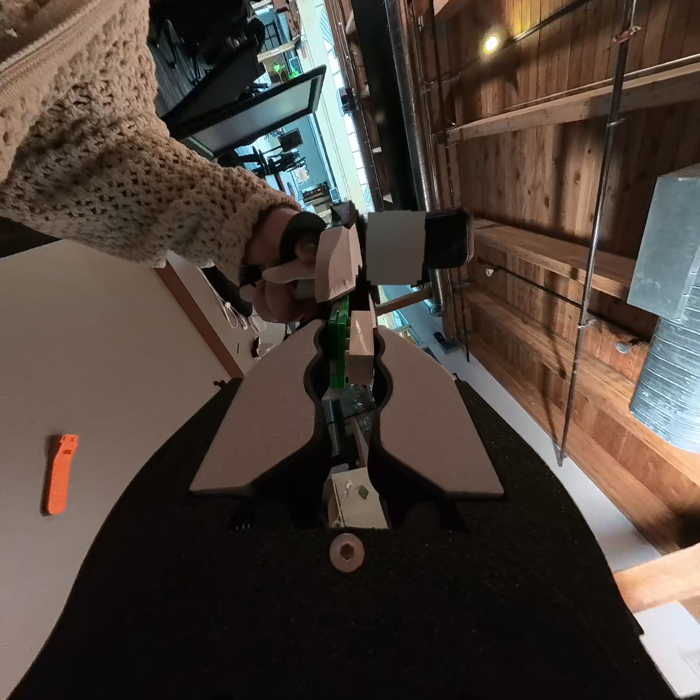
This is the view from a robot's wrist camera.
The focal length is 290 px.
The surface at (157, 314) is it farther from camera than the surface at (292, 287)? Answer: Yes
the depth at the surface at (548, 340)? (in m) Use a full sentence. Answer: Seen from the camera, the surface at (548, 340) lies at a depth of 3.74 meters.
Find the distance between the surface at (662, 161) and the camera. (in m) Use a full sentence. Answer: The surface at (662, 161) is at a depth of 2.07 meters.
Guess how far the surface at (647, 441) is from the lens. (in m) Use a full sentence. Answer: The camera is separated from the surface at (647, 441) by 2.56 meters.
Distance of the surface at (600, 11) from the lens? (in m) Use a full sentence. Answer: Relative to the camera, the surface at (600, 11) sits at a depth of 2.11 meters.
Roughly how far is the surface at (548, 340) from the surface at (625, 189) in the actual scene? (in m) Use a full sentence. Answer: From the surface at (548, 340) to the surface at (625, 189) it is 1.83 meters.
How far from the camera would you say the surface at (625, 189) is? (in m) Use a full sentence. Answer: The surface at (625, 189) appears at a camera distance of 2.37 meters.
